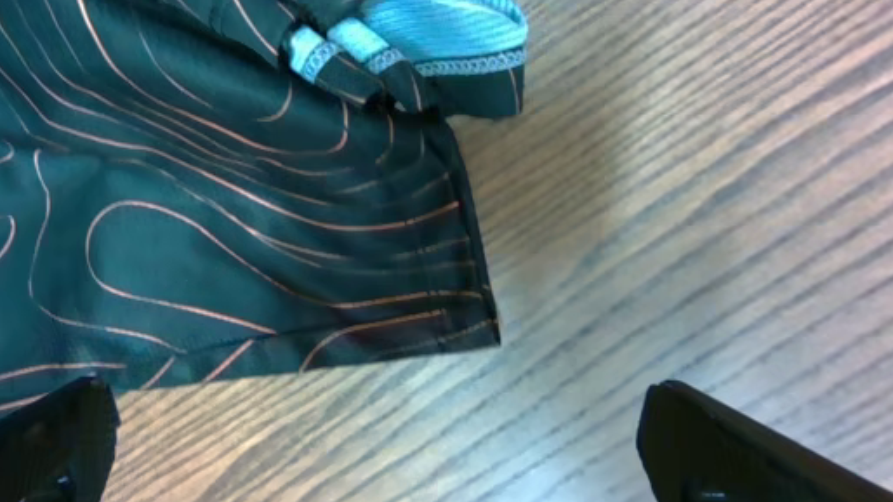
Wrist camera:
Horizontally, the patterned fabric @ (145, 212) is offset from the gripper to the left.
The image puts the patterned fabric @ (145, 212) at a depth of 8 in.
